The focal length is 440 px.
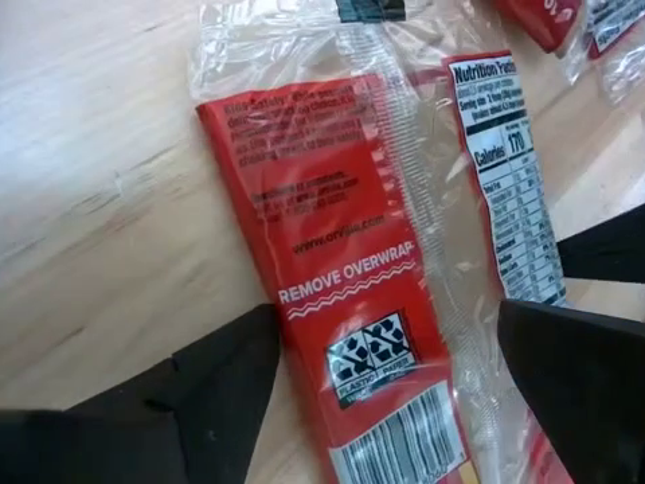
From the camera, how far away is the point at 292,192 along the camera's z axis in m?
0.10

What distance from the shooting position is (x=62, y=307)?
0.256 feet

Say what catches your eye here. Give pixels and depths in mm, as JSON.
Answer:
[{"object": "popcorn bag", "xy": [372, 256], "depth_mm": 105}]

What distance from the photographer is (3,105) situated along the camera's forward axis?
7.2 cm

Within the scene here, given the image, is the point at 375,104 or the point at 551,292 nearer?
the point at 375,104

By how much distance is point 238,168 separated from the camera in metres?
0.09

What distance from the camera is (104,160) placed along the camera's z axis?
0.260 ft

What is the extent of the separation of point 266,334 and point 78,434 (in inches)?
2.04

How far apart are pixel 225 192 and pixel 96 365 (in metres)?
0.04

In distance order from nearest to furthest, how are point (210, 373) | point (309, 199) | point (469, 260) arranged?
point (210, 373), point (309, 199), point (469, 260)

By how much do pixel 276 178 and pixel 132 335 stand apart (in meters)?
0.04

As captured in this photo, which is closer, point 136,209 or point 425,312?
point 136,209

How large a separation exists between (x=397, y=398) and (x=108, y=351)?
0.07m

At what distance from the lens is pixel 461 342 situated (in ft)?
0.40

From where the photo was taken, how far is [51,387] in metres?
0.08

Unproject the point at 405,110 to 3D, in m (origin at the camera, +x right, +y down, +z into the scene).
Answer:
(0.021, -0.034, 0.111)

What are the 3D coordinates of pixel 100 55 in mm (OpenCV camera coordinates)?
(-39, -33, 78)

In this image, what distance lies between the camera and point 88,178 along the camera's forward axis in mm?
78
